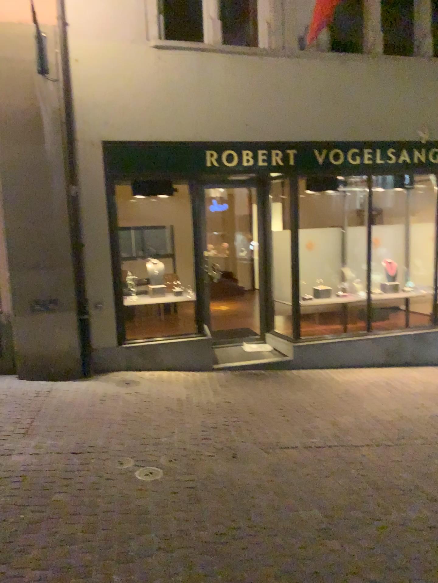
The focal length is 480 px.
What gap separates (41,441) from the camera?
386 cm

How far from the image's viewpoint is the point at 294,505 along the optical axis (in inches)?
122

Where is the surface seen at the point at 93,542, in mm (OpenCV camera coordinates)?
(-667, 1379, 2598)

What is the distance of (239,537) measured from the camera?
2719 millimetres

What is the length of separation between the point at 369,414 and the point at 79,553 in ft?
10.5

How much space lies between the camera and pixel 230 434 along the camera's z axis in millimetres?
4207

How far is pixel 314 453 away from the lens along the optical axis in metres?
3.90

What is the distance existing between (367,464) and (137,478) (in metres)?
1.75

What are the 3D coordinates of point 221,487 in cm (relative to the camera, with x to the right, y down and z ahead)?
(2, 137, 328)

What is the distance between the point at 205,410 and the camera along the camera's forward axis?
4797mm

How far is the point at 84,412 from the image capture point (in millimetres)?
4531

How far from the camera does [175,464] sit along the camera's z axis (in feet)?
11.8

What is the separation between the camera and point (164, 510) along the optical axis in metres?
2.96

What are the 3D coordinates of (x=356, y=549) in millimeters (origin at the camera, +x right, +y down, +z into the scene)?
(758, 1453, 2666)
